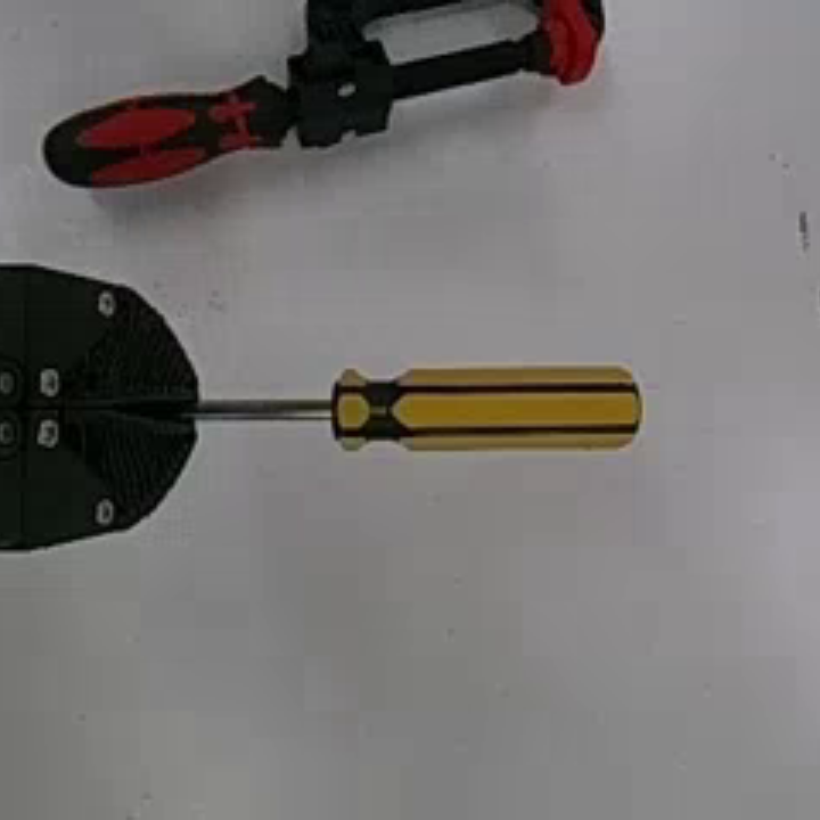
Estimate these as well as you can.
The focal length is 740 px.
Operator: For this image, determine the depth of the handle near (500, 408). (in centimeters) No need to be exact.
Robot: 19 centimeters.
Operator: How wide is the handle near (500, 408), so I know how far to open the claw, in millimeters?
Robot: 21 millimeters.
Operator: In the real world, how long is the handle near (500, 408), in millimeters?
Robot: 81 millimeters.
